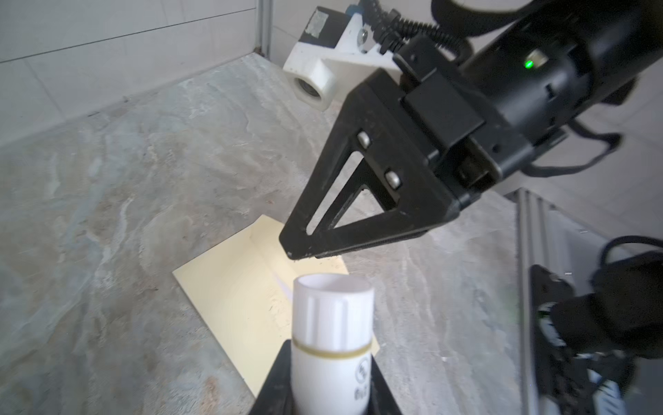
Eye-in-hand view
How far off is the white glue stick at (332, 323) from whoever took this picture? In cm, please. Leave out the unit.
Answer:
6.2
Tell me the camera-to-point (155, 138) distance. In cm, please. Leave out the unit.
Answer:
37.1
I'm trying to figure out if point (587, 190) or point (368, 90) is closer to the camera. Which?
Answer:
point (368, 90)
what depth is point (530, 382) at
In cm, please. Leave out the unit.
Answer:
29.7
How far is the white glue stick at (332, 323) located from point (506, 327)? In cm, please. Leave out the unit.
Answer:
40.0
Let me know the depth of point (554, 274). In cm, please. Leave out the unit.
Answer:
39.9
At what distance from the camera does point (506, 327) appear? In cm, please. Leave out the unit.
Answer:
33.5
